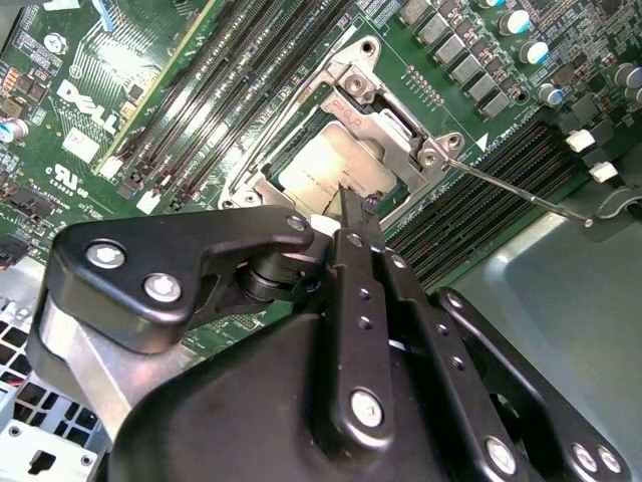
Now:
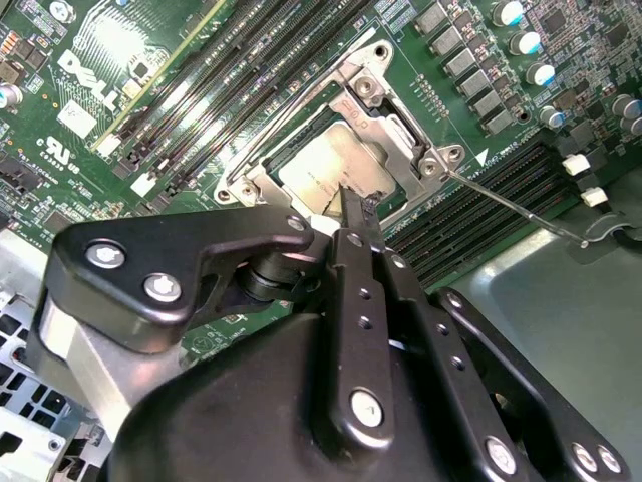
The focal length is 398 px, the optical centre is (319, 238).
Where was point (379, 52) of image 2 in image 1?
[366, 48]
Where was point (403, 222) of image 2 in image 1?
[409, 215]
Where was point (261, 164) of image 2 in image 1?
[260, 171]
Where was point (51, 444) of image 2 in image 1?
[84, 459]
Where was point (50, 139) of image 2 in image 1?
[58, 166]
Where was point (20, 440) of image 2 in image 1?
[54, 457]
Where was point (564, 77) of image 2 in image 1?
[559, 53]
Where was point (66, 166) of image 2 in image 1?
[75, 191]
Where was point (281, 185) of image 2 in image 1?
[282, 190]
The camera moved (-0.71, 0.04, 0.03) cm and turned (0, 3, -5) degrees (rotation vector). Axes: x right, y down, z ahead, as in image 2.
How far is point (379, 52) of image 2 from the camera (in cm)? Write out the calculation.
In image 1: (366, 48)
Lens distortion: small
With the camera's turn undone = (366, 48) rotated by (0, -3, 5) degrees = (361, 53)
Parallax in x = 361 - 379 = -18 px
Pixels from centre = 361 - 319 = 42 px
Depth = (focal length · move right - pixels from centre · move ahead) / parallax = (398 · (-0.71) - 42 · 0.03) / (-18) = (-282.58 - 1.26) / (-18) = -283.84 / (-18) = 15.8 cm
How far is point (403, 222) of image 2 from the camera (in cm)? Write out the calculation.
In image 1: (409, 215)
Lens distortion: small
With the camera's turn undone = (409, 215) rotated by (0, -3, 5) degrees = (389, 222)
Parallax in x = 389 - 403 = -14 px
Pixels from centre = 389 - 319 = 70 px
Depth = (focal length · move right - pixels from centre · move ahead) / parallax = (398 · (-0.71) - 70 · 0.03) / (-14) = (-282.58 - 2.1) / (-14) = -284.68 / (-14) = 20.3 cm
